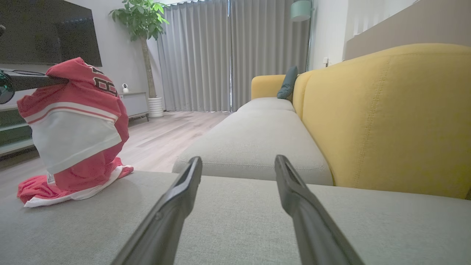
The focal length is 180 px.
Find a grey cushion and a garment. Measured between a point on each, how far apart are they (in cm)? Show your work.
Grey cushion: at (235, 221), depth ≈ 28.5 cm
Garment: at (75, 128), depth ≈ 31.3 cm
Gap across the image ≈ 32.1 cm
Depth gap = 31.3 - 28.5 = 2.8 cm
Distance = √(gap across the image² + depth gap²) = √(32.1² + 2.8²) = 32.2 cm
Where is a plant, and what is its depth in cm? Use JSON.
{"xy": [141, 22], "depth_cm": 286.8}
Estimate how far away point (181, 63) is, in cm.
379.7
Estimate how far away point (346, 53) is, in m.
1.440
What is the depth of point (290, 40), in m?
3.263
